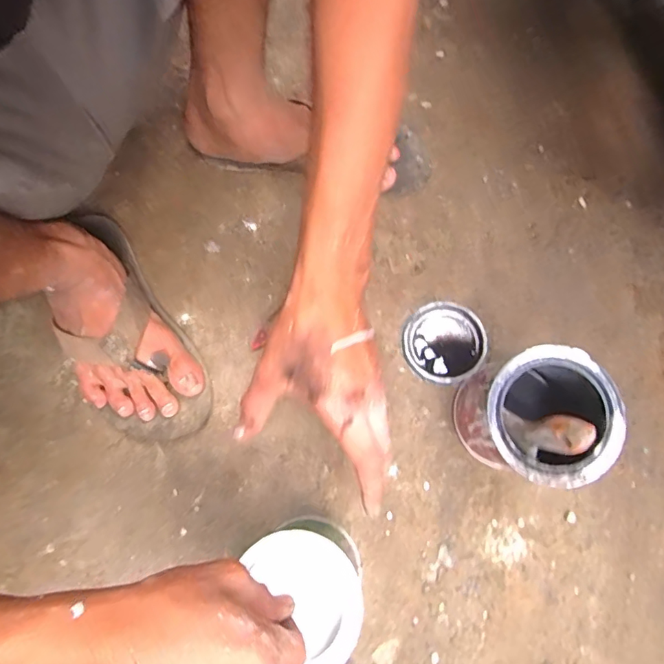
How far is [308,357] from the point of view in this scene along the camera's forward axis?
12.99 inches

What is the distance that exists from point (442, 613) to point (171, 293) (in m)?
0.434

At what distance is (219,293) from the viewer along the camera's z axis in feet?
1.808

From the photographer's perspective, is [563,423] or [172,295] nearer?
[563,423]

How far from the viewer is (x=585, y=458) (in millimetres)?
368

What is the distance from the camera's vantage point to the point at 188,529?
48.4 cm

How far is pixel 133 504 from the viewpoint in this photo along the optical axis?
0.493 m

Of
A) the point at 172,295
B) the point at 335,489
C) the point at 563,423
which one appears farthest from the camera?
the point at 172,295

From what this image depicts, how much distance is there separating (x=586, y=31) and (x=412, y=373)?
546mm

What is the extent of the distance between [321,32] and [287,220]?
0.925 feet

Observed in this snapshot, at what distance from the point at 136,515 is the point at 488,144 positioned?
582 millimetres

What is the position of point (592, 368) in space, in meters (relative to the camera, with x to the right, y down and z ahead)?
(0.208, 0.029, 0.377)

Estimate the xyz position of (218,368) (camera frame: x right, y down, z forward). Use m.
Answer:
(-0.124, 0.040, 0.526)

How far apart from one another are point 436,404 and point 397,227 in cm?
21.0

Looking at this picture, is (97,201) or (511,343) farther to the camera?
(97,201)

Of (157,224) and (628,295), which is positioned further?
(157,224)

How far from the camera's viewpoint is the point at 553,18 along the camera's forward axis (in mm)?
662

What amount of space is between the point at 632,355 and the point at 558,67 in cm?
40.8

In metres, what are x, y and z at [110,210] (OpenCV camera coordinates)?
(-0.270, -0.148, 0.586)

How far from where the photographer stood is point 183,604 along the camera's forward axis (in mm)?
263

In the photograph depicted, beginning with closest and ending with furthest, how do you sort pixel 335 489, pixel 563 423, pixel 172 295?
pixel 563 423, pixel 335 489, pixel 172 295

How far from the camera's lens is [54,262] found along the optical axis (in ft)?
1.393

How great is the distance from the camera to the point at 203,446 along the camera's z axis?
506 mm
